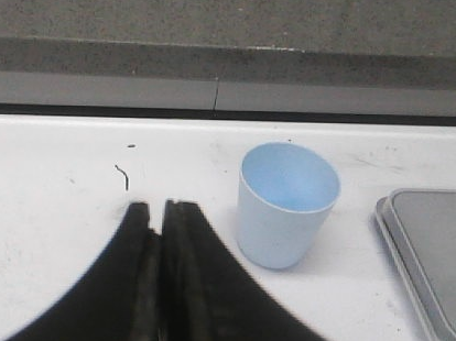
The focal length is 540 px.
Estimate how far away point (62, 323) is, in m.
0.07
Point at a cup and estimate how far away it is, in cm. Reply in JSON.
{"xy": [289, 184], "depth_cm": 45.2}
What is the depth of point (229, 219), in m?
0.48
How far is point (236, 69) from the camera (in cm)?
53.9
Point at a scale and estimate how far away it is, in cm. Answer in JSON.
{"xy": [453, 239], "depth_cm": 42.8}
